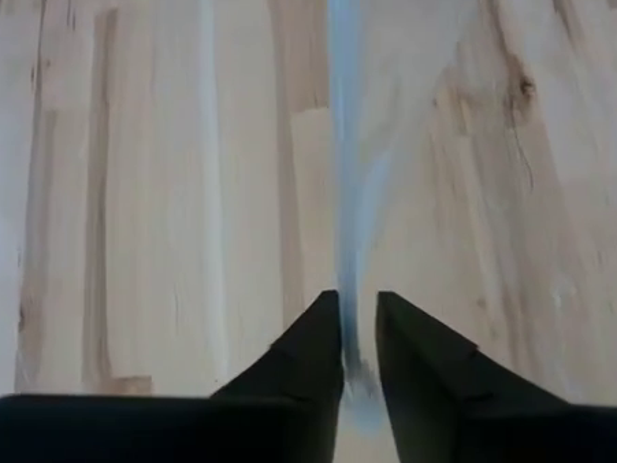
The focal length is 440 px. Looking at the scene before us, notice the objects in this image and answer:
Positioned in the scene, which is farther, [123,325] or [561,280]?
[123,325]

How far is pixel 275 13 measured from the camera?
0.28 meters

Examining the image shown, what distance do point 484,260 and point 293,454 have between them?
0.20 m

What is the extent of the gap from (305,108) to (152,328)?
15.0cm

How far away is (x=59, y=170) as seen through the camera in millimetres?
282

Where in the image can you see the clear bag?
(346, 282)

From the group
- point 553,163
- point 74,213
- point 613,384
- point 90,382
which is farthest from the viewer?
point 74,213

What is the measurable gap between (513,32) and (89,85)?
261 mm

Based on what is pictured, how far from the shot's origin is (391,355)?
0.09m

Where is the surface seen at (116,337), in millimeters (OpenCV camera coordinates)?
(-108, 60, 247)

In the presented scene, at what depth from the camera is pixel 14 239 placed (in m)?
0.28

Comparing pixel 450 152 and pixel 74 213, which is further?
pixel 74 213

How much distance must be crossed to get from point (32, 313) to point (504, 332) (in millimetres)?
263

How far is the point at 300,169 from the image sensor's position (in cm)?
24.7

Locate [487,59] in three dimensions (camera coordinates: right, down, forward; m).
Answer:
(0.097, -0.092, 0.239)

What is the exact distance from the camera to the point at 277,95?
0.857 feet

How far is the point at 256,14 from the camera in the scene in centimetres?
27.7

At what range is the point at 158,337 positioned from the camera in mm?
242
